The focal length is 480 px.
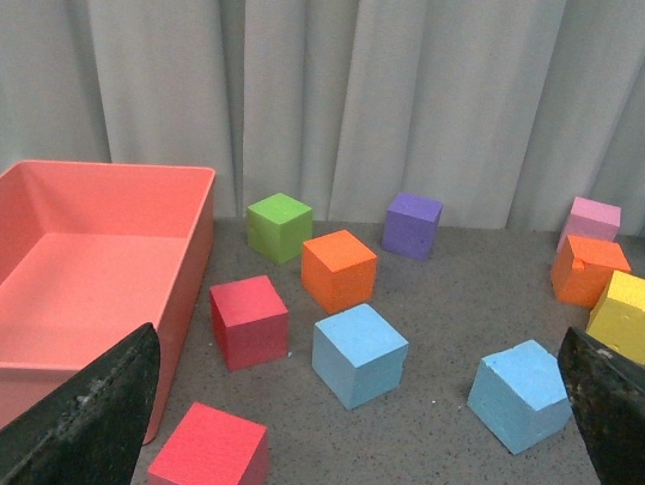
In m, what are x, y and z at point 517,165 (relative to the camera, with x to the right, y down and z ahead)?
(0.269, -0.106, 0.667)

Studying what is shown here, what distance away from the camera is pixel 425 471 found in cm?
38.0

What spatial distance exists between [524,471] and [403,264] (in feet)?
0.98

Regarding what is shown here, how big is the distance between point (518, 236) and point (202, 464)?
576mm

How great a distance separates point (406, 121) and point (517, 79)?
0.471 feet

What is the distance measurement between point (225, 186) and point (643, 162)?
594 millimetres

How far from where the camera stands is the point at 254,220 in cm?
61.4

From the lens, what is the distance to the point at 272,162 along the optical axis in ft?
2.15

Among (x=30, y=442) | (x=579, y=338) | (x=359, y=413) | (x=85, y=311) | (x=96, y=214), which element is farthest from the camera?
(x=96, y=214)

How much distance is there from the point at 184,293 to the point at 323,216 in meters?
0.31

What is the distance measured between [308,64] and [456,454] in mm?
474

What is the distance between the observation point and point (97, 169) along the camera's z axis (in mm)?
593

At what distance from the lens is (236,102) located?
0.64 metres

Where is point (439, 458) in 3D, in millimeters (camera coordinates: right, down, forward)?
(97, 178, 391)

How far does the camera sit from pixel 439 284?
60.0 centimetres

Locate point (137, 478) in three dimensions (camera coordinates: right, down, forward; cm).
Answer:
(-14.1, 17.9, 35.2)

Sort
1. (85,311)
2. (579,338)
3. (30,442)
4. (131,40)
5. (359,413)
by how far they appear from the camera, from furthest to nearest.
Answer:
(131,40) → (85,311) → (359,413) → (579,338) → (30,442)

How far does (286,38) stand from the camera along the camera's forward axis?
0.57 metres

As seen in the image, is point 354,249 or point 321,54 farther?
point 321,54

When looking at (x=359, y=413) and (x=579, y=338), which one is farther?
(x=359, y=413)

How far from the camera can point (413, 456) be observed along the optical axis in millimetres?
390

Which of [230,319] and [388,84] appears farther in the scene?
[388,84]

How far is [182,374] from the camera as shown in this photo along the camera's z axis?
0.44 metres
